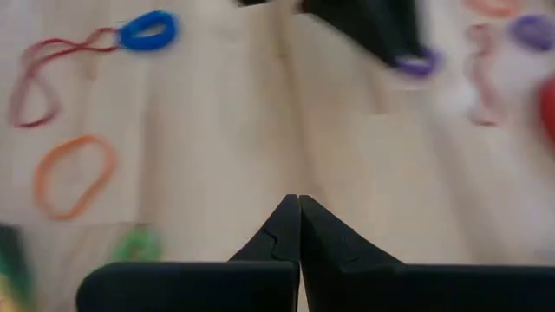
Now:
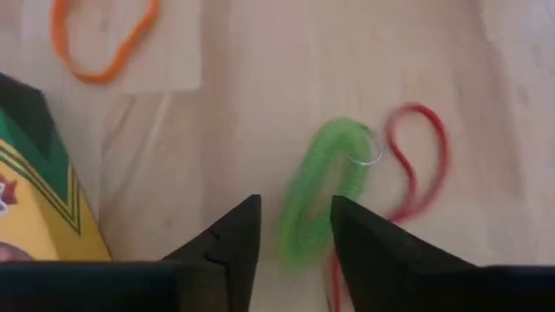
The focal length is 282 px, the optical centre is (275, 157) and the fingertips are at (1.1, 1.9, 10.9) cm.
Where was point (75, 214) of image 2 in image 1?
out of view
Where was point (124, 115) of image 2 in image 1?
[79, 241]
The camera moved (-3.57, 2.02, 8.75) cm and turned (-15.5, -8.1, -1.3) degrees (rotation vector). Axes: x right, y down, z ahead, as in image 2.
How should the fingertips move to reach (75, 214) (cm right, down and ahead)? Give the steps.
Same point in image 1: out of view, so can't triangulate
Estimated depth: about 11.3 cm
Right of the camera = (x - centre x) * depth / focal length = (75 - 275) * 11.3 / 282 = -8.0 cm
Down from the camera = (y - centre y) * depth / focal length = (214 - 157) * 11.3 / 282 = 2.3 cm
Offset = (right, down, depth) - fingertips = (-8.0, 2.3, 11.3) - (1.1, 1.9, 10.9) = (-9.1, 0.4, 0.4) cm
Between the fingers? no
